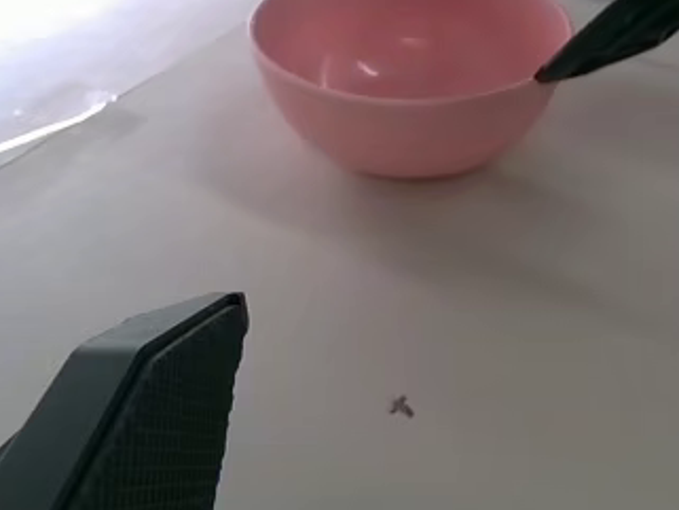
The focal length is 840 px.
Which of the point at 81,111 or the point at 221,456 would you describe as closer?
the point at 221,456

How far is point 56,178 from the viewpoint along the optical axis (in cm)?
36.0

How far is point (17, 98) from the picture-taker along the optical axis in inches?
16.40

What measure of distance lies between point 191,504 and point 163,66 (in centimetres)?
38.1

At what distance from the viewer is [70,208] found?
342mm

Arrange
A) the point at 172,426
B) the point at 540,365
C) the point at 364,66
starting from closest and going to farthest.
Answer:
1. the point at 172,426
2. the point at 540,365
3. the point at 364,66

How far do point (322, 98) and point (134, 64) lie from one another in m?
0.177

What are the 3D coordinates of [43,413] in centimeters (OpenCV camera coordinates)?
(-2.4, 1.3, 7.3)

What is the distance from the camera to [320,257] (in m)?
0.307

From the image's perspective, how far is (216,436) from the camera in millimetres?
92

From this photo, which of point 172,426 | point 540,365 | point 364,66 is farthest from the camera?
point 364,66

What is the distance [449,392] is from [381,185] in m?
0.111

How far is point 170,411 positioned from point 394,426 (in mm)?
171

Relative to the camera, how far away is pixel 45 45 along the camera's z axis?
0.461 metres

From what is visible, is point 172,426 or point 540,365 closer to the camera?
point 172,426

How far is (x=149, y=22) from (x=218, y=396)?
1.373ft

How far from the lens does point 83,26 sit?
1.557 feet

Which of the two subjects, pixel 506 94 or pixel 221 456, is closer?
pixel 221 456

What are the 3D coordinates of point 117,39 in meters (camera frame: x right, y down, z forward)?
(-0.117, -0.116, 0.463)

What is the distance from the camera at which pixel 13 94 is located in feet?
1.380

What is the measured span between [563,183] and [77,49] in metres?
0.271

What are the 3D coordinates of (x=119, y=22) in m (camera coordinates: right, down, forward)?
(-0.120, -0.129, 0.478)

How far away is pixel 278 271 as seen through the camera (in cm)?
30.3
